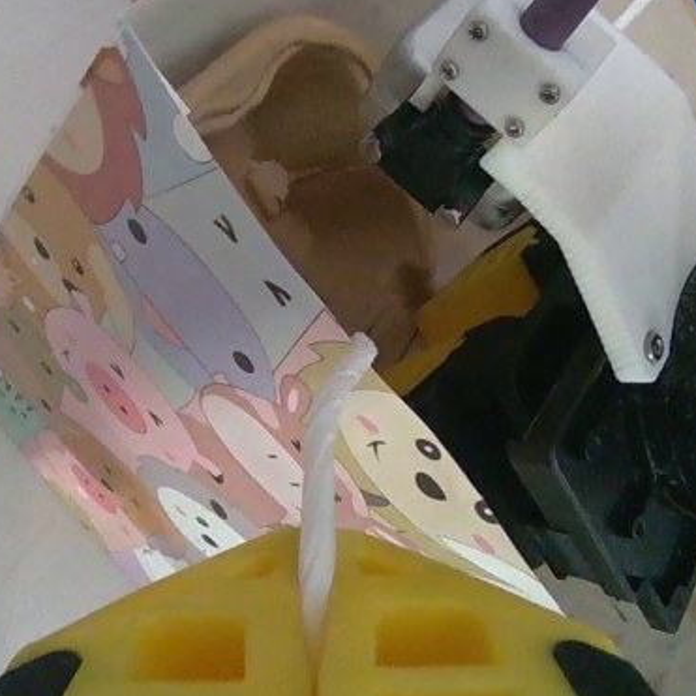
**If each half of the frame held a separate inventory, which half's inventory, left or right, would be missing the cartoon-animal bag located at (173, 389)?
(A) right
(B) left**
A

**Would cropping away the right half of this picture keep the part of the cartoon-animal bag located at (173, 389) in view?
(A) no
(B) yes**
B

